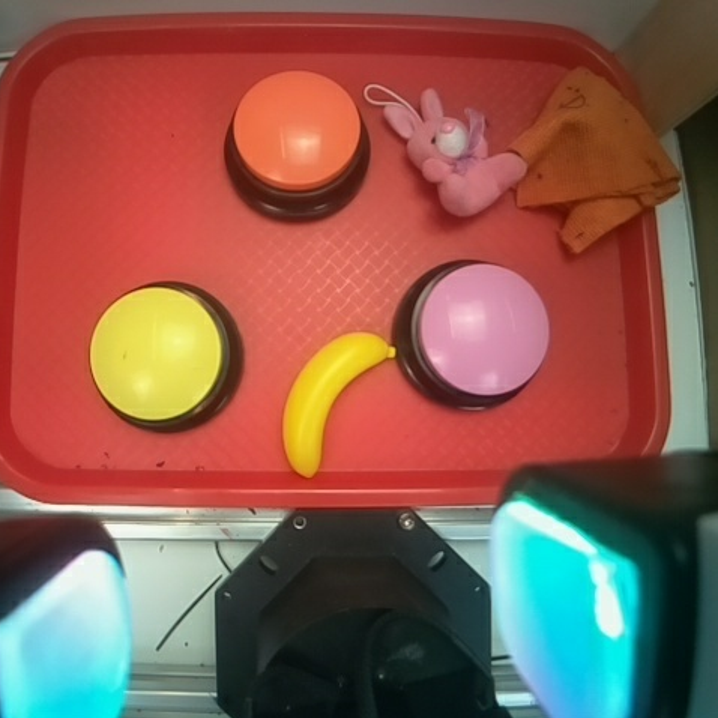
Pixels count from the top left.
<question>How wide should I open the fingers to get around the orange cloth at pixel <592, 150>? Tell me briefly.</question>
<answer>My estimate is 3.1in.</answer>
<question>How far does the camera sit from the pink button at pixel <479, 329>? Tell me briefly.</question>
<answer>Roughly 10.3in from the viewpoint.</answer>
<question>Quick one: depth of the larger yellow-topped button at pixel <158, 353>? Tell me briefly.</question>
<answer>Its depth is about 10.2in.</answer>
